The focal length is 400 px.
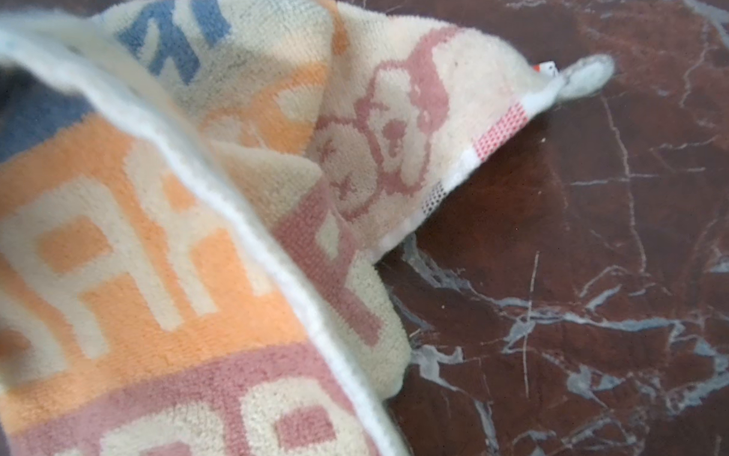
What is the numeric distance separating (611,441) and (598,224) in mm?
65

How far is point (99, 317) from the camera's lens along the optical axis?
115mm

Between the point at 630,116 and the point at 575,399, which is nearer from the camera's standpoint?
the point at 575,399

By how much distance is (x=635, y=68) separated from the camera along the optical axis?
0.481 ft

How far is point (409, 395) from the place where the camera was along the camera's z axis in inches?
4.99

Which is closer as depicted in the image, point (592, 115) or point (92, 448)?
point (92, 448)

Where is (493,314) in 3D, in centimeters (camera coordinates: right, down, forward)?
(4.3, 2.7, 12.9)

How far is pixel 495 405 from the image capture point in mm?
119

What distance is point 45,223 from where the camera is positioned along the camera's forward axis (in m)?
0.111

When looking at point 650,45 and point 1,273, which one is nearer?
point 1,273

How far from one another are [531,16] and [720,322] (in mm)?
128

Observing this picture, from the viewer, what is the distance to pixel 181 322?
0.354 feet

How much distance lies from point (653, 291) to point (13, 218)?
7.00 inches

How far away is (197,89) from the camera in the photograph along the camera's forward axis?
0.135m

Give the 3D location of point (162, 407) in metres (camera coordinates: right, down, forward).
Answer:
(-0.052, 0.045, 0.110)

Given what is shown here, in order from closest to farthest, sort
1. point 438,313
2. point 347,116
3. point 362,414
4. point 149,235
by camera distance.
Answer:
point 362,414 → point 149,235 → point 438,313 → point 347,116

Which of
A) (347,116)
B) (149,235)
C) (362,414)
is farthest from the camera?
(347,116)

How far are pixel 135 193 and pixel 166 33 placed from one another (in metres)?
0.062

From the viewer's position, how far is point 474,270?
13.6cm

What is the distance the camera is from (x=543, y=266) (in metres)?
0.130

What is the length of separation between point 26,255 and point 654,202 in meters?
0.184

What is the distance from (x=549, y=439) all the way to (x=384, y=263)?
7.6 cm

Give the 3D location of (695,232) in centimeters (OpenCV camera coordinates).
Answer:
(10.8, 0.1, 12.0)
